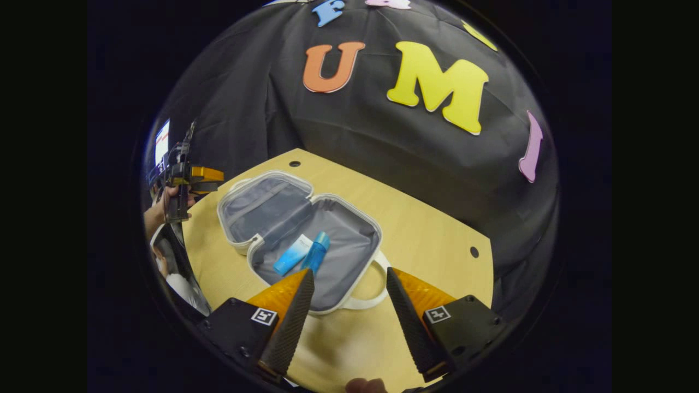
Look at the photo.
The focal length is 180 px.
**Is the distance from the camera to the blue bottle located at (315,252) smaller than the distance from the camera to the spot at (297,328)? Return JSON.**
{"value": false}

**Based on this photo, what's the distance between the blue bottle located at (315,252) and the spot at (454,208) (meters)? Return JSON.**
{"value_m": 0.589}

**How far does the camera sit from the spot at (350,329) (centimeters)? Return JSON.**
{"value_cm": 28.7}

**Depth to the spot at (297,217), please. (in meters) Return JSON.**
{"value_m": 0.372}

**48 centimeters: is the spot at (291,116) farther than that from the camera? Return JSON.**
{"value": true}

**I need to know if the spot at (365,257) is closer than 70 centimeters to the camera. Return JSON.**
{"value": true}

